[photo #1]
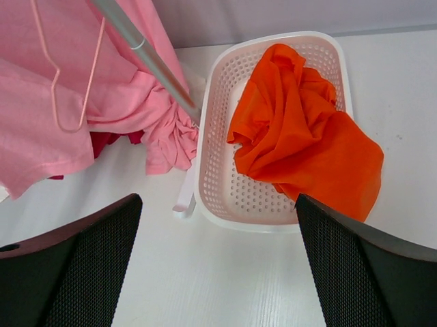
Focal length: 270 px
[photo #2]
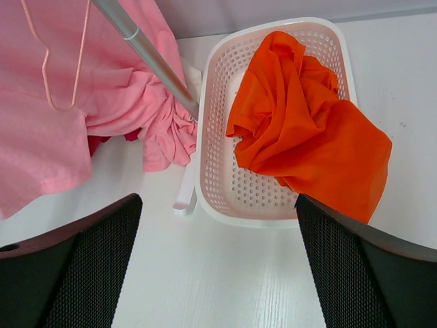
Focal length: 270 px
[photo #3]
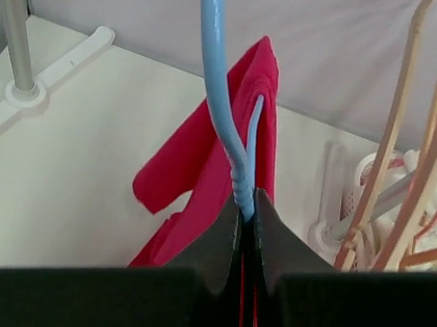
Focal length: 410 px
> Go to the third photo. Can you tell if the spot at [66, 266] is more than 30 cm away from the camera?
yes
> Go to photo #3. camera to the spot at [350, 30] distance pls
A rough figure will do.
roughly 60 cm
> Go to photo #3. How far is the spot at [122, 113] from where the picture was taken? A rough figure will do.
roughly 68 cm
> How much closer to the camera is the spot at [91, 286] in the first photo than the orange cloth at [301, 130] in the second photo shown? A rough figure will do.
28 cm
